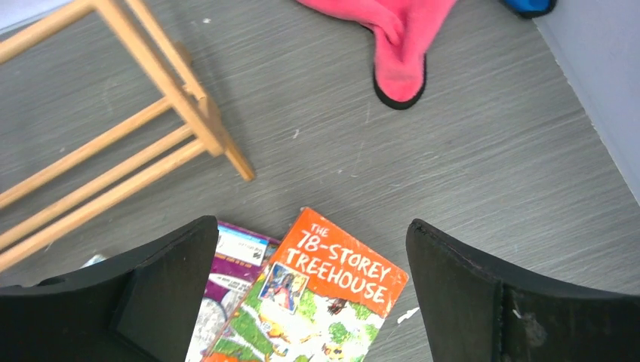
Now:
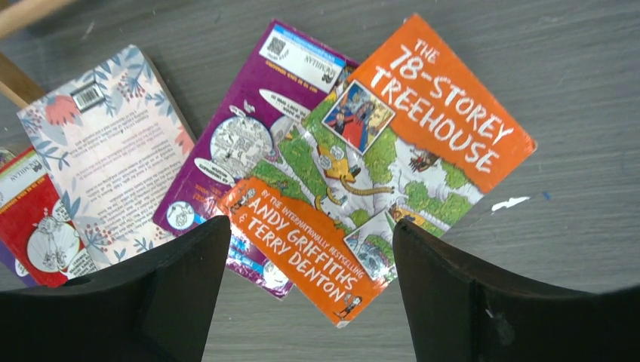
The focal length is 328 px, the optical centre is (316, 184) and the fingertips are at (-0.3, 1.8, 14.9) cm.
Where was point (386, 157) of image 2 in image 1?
[310, 310]
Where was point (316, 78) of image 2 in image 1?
[249, 257]
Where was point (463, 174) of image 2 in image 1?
[366, 308]
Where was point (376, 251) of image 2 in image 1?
out of view
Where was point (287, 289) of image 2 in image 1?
out of view
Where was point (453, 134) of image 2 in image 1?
[352, 281]
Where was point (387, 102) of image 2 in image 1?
[301, 271]
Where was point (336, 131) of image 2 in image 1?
[270, 301]
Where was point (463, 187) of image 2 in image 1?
[369, 317]
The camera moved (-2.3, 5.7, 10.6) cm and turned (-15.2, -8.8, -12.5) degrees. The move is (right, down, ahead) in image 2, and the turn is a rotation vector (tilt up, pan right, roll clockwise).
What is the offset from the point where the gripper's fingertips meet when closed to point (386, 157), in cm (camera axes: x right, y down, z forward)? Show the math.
Match in image 1: (310, 310)
Lens distortion: small
With the camera's turn undone = (310, 310) rotated by (15.2, 8.8, 12.5) degrees = (343, 220)
Parallax in y = 220 − 157 = 63 px
Pixels from centre = 220 − 184 = 36 px
Depth = (focal length × move down − pixels from centre × move ahead) ÷ parallax = (328 × 5.7 − 36 × 10.6) ÷ 63 = (1869.6 − 381.6) ÷ 63 = 1488 ÷ 63 = 23.6 cm
Right of the camera = (x − centre x) × depth ÷ focal length = (386 − 316) × 23.6 ÷ 328 = 5.0 cm
Down from the camera = (y − centre y) × depth ÷ focal length = (157 − 184) × 23.6 ÷ 328 = -1.9 cm
From the fingertips = (right, down, depth) − fingertips = (5.0, -1.9, 23.6) − (-0.3, 1.8, 14.9) = (5.3, -3.7, 8.7) cm
Is that point where the fingertips would close? no
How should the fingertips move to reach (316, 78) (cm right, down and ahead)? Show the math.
Match in image 1: (249, 257)
Lens distortion: small
With the camera's turn undone = (249, 257) rotated by (15.2, 8.8, 12.5) degrees = (297, 159)
Parallax in y = 159 − 78 = 81 px
Pixels from centre = 159 − 184 = -25 px
Depth = (focal length × move down − pixels from centre × move ahead) ÷ parallax = (328 × 5.7 − (-25) × 10.6) ÷ 81 = (1869.6 − (-265)) ÷ 81 = 2134.6 ÷ 81 = 26.4 cm
Right of the camera = (x − centre x) × depth ÷ focal length = (316 − 316) × 26.4 ÷ 328 = 0.0 cm
Down from the camera = (y − centre y) × depth ÷ focal length = (78 − 184) × 26.4 ÷ 328 = -8.5 cm
From the fingertips = (right, down, depth) − fingertips = (0.0, -8.5, 26.4) − (-0.3, 1.8, 14.9) = (0.3, -10.3, 11.5) cm
Is that point where the fingertips would close? no
